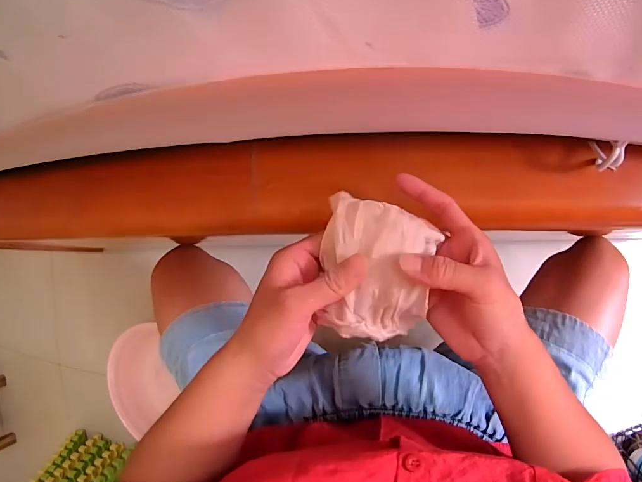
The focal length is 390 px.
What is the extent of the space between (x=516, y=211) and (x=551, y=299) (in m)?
0.194

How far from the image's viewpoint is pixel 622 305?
422 mm

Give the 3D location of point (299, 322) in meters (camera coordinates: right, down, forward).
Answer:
(-0.014, 0.052, 0.245)

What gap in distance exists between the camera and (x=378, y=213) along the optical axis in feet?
0.841

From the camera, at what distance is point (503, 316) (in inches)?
8.98

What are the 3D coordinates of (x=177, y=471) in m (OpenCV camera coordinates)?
(-0.113, 0.172, 0.241)

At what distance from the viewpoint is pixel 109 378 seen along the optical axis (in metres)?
0.785

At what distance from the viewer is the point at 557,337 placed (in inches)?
16.15

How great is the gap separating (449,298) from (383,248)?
2.88 inches

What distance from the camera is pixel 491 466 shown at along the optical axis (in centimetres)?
20.3

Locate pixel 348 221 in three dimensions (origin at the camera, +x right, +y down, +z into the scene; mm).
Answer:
(18, -13, 262)

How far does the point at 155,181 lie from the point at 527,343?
0.377m

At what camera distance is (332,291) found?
25.0 centimetres

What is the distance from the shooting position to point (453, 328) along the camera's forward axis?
0.878 feet

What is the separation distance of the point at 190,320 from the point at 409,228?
36.7cm

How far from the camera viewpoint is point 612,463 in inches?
8.48
